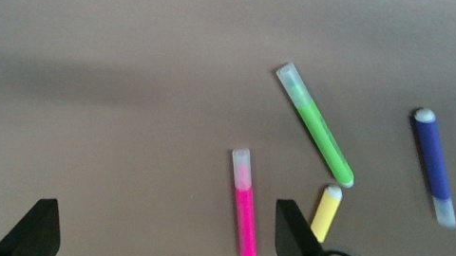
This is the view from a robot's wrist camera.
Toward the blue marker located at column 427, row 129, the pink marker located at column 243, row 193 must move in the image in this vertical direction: up.
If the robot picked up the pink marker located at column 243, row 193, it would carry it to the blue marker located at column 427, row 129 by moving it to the right in the frame.
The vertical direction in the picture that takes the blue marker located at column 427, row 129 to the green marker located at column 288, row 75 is up.
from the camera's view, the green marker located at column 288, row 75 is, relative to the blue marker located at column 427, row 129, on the left.
